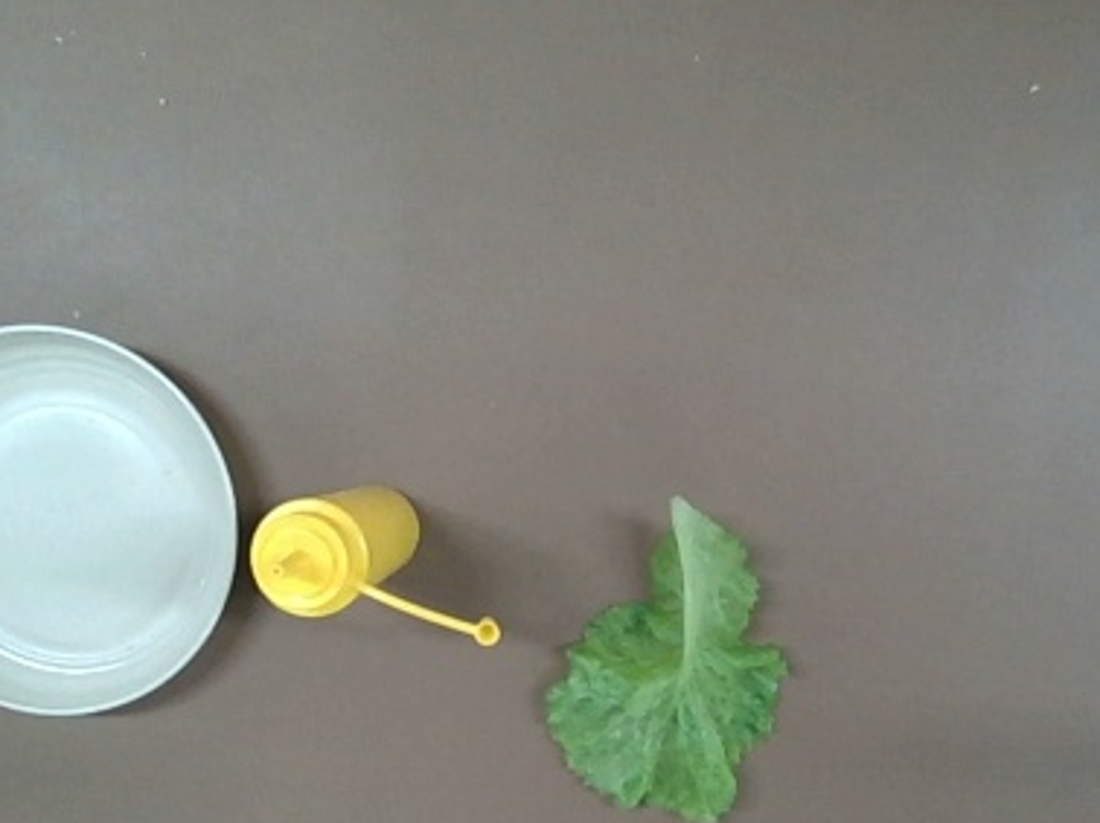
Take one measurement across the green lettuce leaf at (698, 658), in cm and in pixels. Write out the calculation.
Real size ≈ 13.8 cm
Endpoints: (604, 792), (755, 579)
Size in pixels = sqrt((755 - 604)^2 + (792 - 579)^2) = 261 px
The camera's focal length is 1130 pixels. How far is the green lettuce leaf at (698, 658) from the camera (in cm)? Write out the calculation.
Depth = focal length * real size / size in pixels = 1130 * 13.8 / 261 = 59.7 cm
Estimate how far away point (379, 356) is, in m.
0.575
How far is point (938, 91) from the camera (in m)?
0.550
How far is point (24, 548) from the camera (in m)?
0.586
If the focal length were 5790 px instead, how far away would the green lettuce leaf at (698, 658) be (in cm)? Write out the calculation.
Depth = focal length * real size / size in pixels = 5790 * 13.8 / 261 = 306.1 cm
